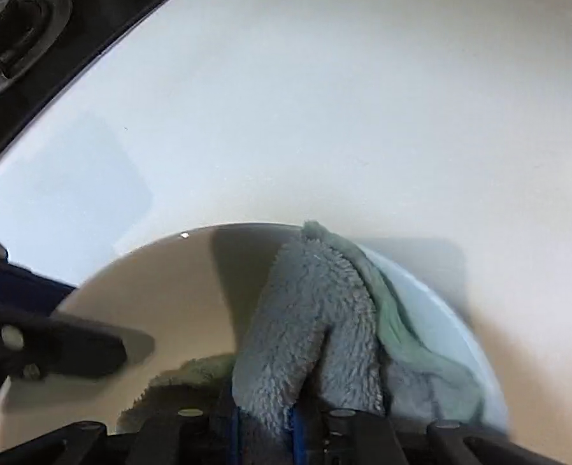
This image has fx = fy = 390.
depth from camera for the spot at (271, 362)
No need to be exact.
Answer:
11 cm
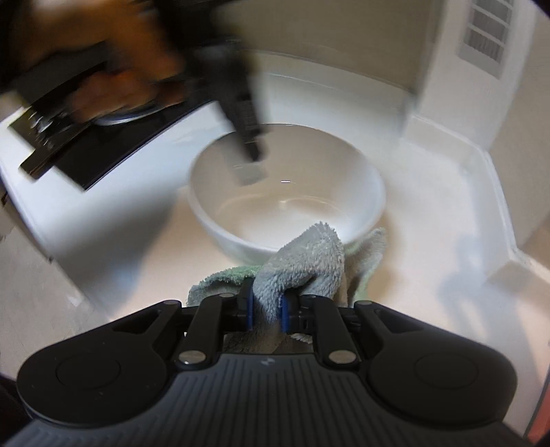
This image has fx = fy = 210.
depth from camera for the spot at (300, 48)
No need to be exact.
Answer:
40 cm
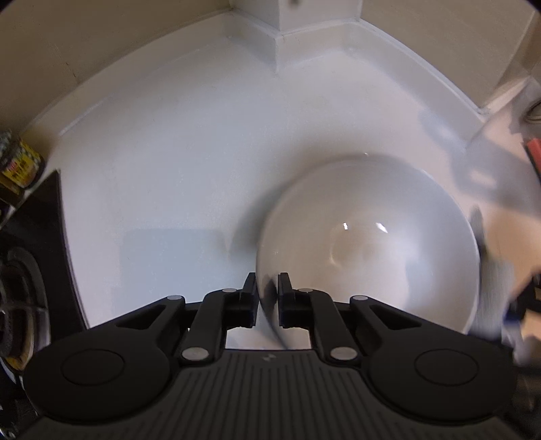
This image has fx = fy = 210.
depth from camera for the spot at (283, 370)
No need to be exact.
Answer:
5 cm
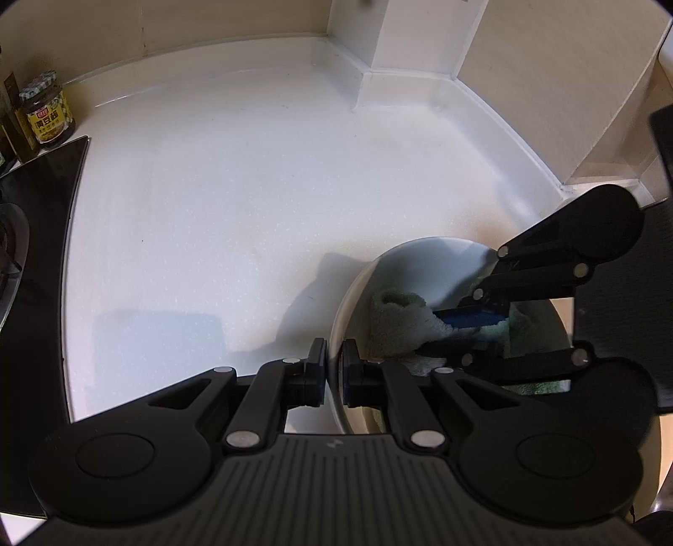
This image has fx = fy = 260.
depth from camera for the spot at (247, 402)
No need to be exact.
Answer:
7 cm
